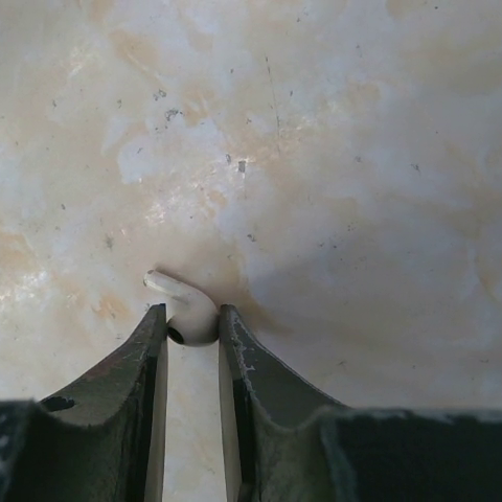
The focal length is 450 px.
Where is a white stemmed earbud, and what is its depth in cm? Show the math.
Position in the image: (190, 305)
Endpoints: (169, 277), (208, 343)
Apparent span = sqrt((208 - 169)**2 + (343 - 277)**2) = 77 px
True span ~ 2.6 cm
Distance from the camera = focal length * true span / apparent span = 450 * 2.6 / 77 = 15.2 cm
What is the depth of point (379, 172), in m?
0.126
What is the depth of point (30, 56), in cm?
15.7
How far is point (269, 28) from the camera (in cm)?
12.7
